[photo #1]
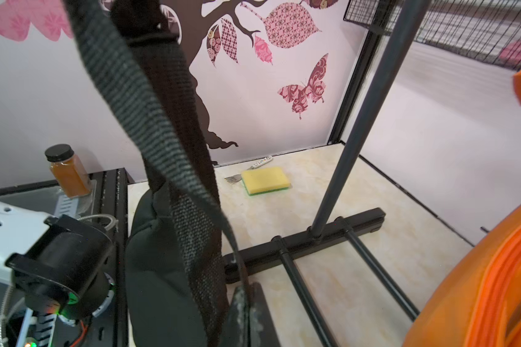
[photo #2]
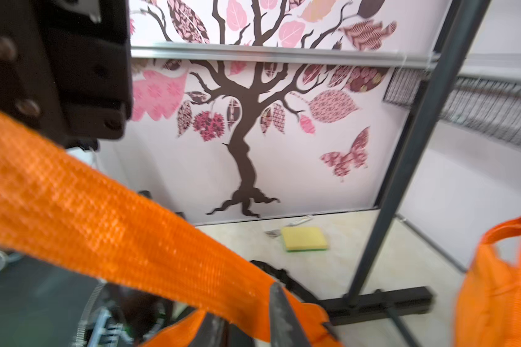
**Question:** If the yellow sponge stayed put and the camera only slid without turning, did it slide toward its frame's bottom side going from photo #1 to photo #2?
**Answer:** No

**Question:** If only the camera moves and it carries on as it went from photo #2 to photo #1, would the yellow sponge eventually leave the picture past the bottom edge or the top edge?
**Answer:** The top edge

